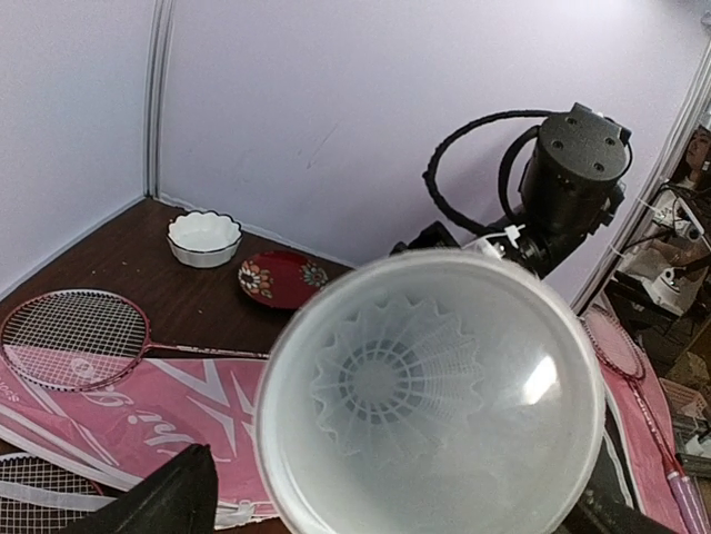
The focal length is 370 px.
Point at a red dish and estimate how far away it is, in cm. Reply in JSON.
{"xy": [280, 278], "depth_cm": 64.0}
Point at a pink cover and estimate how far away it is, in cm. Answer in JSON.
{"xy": [127, 427], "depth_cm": 33.4}
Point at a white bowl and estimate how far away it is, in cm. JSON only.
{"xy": [203, 239], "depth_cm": 64.5}
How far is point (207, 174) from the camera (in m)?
0.76
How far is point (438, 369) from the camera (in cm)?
7.5
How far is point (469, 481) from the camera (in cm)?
6.7
